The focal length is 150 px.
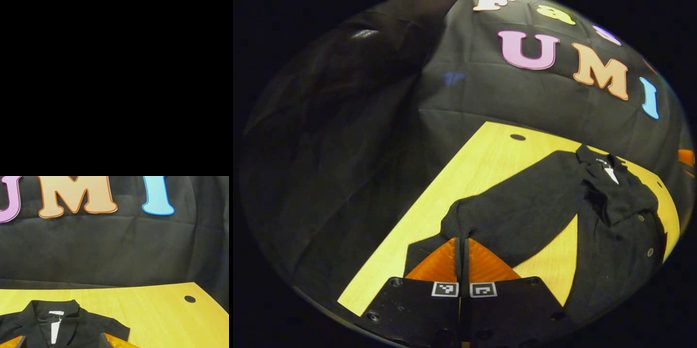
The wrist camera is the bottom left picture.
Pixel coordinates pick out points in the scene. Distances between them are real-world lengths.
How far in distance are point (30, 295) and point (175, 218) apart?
790mm

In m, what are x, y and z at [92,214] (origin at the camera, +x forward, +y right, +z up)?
(0.680, -0.082, 0.248)

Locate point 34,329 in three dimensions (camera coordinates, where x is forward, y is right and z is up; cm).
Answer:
(34.7, -21.5, -21.5)

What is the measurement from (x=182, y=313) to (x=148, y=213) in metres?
0.495

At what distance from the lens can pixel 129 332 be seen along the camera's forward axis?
15.70 inches

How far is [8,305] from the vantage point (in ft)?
1.491

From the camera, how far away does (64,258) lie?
2.385ft

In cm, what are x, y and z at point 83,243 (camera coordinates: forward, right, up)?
(71.5, -14.4, 10.3)

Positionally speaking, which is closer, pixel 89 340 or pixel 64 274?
pixel 89 340

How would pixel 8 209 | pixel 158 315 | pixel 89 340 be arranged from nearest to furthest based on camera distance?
pixel 89 340, pixel 158 315, pixel 8 209

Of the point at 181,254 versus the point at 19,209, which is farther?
the point at 181,254

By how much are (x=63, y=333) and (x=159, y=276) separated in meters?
0.583

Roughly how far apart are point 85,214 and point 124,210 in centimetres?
18.4

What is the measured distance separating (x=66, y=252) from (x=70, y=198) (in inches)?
11.77

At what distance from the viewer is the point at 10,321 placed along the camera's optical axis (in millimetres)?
358

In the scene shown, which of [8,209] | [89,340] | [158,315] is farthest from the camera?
[8,209]

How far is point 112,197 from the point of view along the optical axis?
26.09 inches

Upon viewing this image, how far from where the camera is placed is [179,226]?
710mm

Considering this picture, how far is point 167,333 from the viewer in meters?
0.392

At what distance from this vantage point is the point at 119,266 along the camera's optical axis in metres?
0.761

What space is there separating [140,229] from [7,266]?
73.5cm

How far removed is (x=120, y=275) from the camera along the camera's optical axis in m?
0.775

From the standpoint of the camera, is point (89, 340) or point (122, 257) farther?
point (122, 257)
